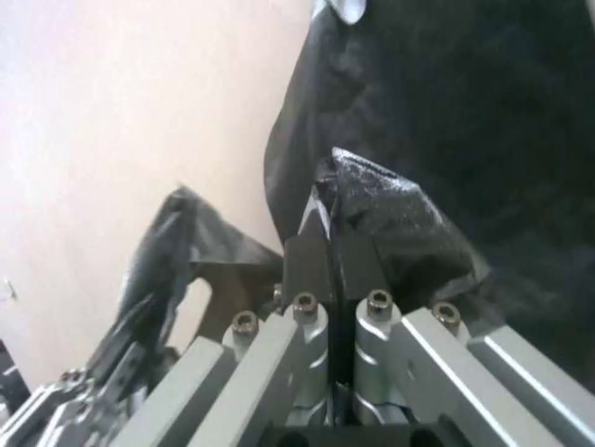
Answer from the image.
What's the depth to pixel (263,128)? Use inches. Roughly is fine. 14 in
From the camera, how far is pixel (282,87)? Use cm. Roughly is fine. 33 cm
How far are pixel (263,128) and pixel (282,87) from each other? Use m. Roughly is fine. 0.04 m
